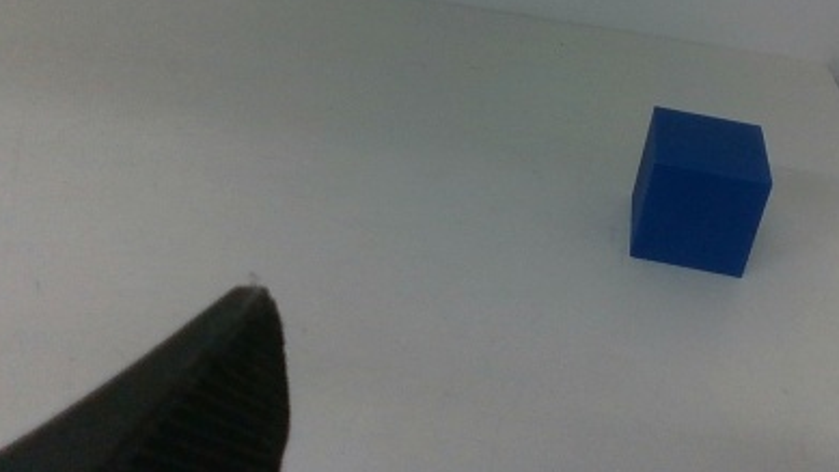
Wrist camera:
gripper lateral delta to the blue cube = 6 centimetres to the right
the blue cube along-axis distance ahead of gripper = 26 centimetres
